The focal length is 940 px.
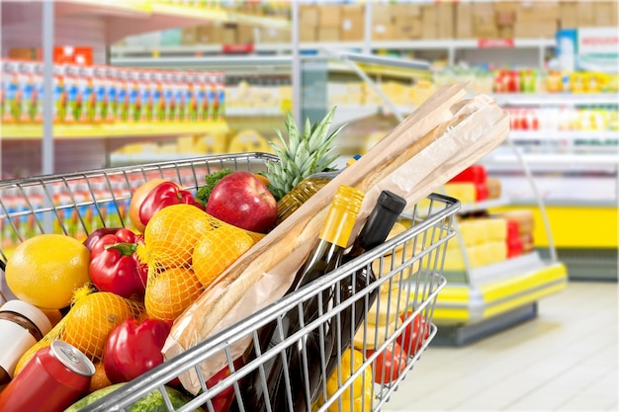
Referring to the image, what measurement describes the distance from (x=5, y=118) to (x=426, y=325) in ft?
9.89

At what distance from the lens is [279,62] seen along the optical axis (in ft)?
17.4

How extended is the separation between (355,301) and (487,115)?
1.01 ft

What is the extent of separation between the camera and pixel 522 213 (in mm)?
5938

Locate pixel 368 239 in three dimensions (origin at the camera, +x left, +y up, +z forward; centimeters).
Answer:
(-7, -4, 120)

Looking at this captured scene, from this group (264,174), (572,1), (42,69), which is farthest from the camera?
(572,1)

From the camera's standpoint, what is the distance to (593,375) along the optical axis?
430 centimetres

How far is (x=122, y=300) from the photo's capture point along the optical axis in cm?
134

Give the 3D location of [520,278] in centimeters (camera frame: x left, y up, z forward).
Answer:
(-120, -41, 535)

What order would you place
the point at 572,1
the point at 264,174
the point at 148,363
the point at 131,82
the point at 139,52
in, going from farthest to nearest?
the point at 572,1 > the point at 139,52 > the point at 131,82 > the point at 264,174 > the point at 148,363

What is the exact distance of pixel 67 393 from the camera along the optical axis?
1.14 m

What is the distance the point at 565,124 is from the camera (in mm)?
7719

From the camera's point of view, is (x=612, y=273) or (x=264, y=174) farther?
(x=612, y=273)

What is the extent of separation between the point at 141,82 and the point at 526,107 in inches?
167

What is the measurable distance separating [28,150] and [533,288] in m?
2.92

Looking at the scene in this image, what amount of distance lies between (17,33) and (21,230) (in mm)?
1094

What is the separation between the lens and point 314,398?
123 cm

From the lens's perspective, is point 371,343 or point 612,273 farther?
point 612,273

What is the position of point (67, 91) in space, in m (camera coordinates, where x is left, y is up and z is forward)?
(1.13, 0.54, 4.42)

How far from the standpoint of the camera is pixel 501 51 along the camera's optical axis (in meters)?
9.12

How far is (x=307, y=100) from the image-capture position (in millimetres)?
5043

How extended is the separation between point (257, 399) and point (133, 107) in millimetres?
4032

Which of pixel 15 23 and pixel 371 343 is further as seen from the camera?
pixel 15 23
